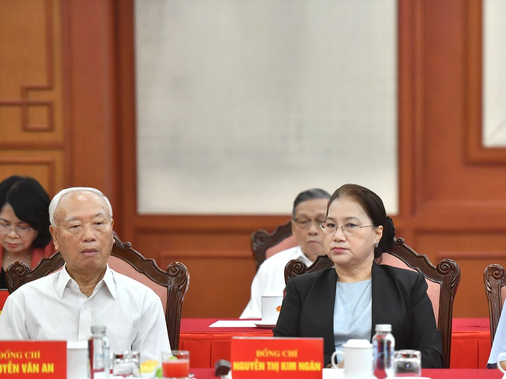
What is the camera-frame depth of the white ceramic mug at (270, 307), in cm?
849.1
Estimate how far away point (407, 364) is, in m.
7.121
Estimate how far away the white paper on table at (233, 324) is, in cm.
861.3
